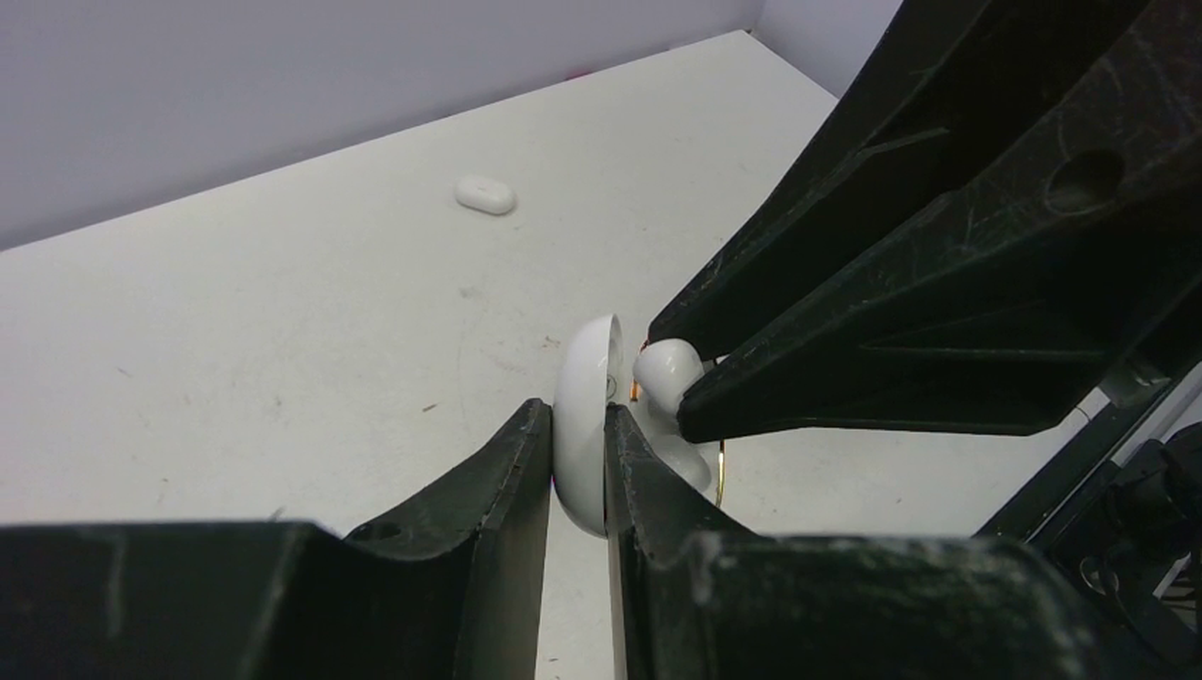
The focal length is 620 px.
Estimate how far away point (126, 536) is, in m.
0.034
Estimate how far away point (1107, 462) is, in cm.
56.6
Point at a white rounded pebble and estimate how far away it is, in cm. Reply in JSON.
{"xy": [486, 194], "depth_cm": 66.0}
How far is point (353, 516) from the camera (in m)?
0.468
